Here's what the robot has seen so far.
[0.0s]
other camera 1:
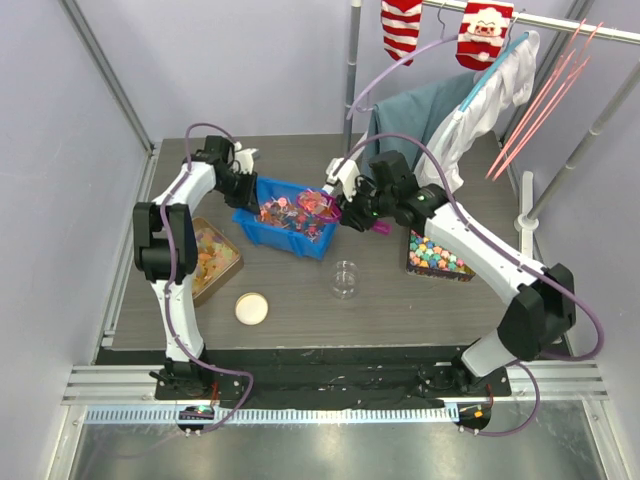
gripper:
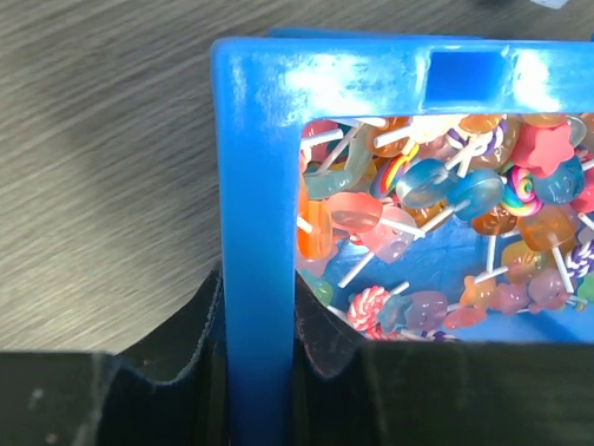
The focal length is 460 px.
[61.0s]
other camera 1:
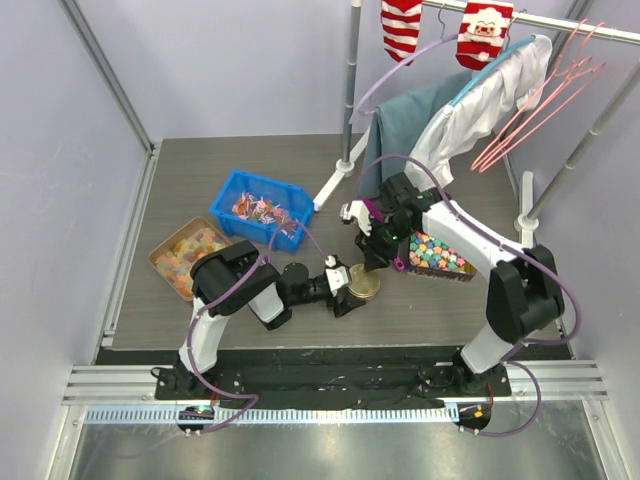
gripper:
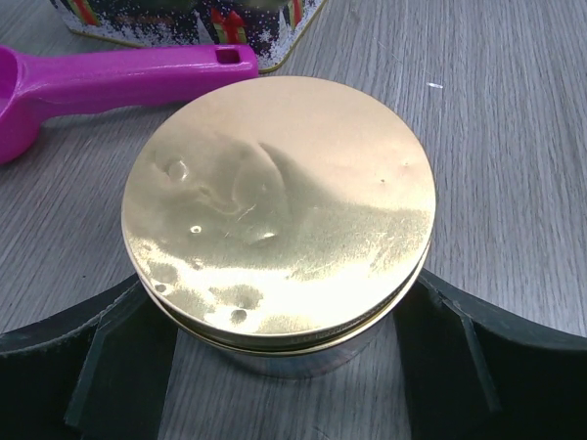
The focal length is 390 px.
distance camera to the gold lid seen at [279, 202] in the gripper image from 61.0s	94 millimeters
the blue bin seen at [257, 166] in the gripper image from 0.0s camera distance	76 millimeters
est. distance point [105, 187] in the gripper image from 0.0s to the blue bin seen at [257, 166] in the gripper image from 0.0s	109 millimeters
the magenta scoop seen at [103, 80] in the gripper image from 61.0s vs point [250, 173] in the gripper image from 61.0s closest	Point [250, 173] in the gripper image from 61.0s
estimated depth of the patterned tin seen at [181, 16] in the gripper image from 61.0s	211 millimeters
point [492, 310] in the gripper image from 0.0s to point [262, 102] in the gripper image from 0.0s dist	205 millimeters
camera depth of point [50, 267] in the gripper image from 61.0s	171 millimeters
